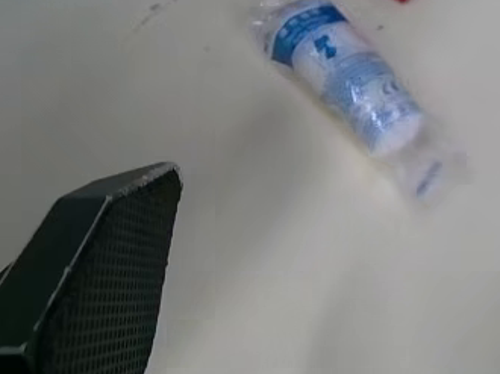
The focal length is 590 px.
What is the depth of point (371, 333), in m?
0.195
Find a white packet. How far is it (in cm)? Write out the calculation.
Pixel: (303, 32)
Opposite edges: (335, 114), (386, 63)
Span in pixels = sqrt((386 - 335)**2 + (114 - 63)**2) = 72 px
True span ~ 2.8 cm
Distance = focal length * true span / span in pixels = 590 * 2.8 / 72 = 22.9 cm
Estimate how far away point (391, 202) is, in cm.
22.1
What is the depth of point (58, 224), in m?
0.070
